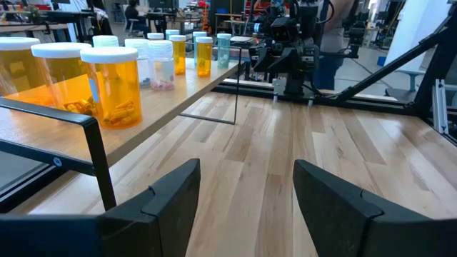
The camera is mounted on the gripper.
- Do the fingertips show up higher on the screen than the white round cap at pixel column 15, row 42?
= no
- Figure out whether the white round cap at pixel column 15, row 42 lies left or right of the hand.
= left
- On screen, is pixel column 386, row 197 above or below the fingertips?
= below
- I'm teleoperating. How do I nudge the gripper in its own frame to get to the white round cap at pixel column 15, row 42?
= left by 20.7 cm; up by 5.9 cm; forward by 12.7 cm
